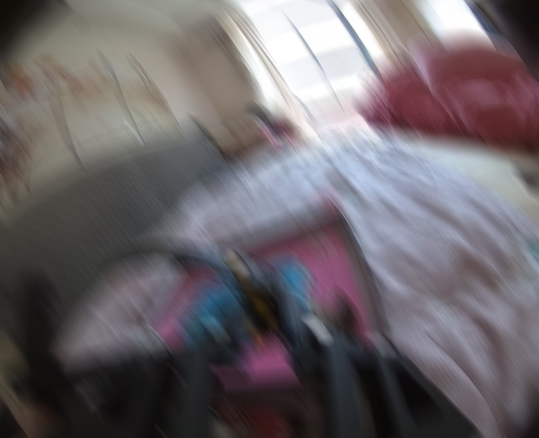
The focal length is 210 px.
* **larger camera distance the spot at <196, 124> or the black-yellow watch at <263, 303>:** The spot at <196, 124>
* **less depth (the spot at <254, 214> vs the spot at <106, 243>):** The spot at <254, 214>
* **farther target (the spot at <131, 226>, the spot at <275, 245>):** The spot at <131, 226>
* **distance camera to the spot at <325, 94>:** 106.2 in
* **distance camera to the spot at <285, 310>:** 3.5 in
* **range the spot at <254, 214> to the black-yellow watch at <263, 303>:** 16.7 in
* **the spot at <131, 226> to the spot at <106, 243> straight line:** 6.6 in
